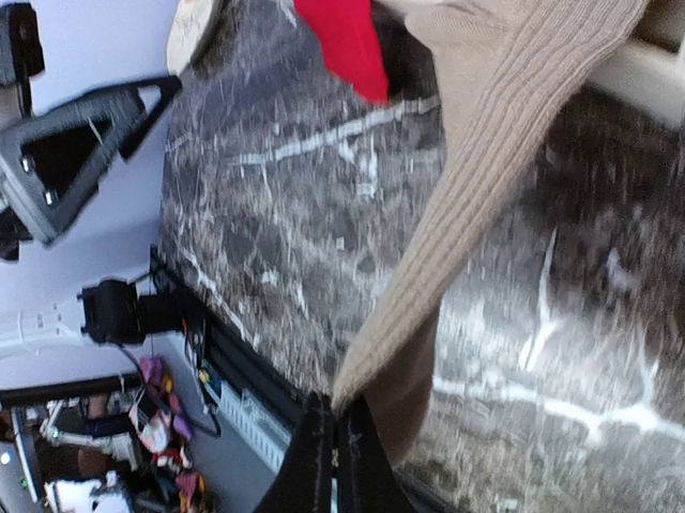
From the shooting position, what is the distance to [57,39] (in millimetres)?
423

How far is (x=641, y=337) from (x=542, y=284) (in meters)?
0.057

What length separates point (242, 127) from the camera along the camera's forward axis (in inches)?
14.38

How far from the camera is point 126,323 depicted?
421mm

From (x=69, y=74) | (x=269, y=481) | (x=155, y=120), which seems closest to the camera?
(x=155, y=120)

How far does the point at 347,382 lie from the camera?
0.248 ft

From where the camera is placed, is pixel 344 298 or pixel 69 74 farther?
pixel 69 74

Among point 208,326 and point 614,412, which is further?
point 208,326

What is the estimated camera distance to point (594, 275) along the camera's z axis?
0.454 feet

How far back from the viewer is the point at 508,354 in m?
0.172

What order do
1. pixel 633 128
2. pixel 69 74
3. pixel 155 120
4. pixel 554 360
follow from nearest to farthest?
pixel 633 128 < pixel 554 360 < pixel 155 120 < pixel 69 74

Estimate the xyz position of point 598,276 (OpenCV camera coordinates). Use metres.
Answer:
(0.121, 0.009, 0.137)

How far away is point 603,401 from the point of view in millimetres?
133

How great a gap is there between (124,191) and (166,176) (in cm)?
10.2

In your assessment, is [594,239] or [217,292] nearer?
[594,239]

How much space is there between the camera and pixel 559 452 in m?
0.147

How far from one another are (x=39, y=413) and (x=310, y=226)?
0.961 m

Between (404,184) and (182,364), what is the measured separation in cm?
48.2

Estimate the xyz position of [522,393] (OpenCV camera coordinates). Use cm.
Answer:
(10.0, 7.2, 16.5)

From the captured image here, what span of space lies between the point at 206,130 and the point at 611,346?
471 millimetres

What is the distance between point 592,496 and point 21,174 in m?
0.334

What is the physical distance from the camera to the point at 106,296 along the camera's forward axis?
41.6 centimetres

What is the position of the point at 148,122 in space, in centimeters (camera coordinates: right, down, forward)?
(-13.3, -9.8, 23.0)
